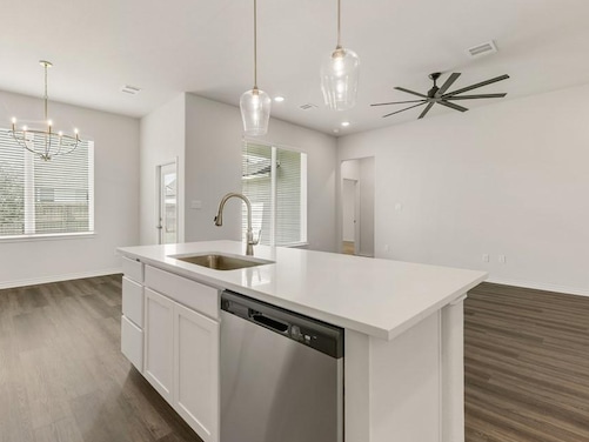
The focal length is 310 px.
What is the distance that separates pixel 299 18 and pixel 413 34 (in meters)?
1.21

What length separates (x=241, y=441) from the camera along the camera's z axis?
1.30 m

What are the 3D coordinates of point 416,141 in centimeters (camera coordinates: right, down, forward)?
(241, -159, 629)

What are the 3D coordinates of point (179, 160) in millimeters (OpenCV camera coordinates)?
(-1785, -934, 4579)

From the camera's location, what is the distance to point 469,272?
1560 millimetres

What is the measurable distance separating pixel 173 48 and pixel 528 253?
19.2ft

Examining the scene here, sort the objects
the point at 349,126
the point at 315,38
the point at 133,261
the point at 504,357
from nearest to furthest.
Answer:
1. the point at 133,261
2. the point at 504,357
3. the point at 315,38
4. the point at 349,126

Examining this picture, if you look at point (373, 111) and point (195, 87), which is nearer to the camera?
point (195, 87)

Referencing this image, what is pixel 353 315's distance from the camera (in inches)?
36.0

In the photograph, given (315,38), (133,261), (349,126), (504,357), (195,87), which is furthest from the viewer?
(349,126)

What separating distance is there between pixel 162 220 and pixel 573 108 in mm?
6560

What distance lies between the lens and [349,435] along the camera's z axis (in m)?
0.95

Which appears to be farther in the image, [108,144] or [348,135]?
[348,135]

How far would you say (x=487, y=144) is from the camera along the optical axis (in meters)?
5.45

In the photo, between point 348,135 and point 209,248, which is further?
point 348,135

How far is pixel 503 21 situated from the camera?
9.81 ft

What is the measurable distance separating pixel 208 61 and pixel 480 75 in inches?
139

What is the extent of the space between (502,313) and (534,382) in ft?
5.36

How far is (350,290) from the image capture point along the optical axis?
119 centimetres

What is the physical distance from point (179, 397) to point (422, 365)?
50.1 inches

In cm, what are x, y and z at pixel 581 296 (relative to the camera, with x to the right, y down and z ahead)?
(398, 105, 464)

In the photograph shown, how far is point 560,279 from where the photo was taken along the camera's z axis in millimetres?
4889

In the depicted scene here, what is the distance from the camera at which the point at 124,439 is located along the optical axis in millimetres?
1623
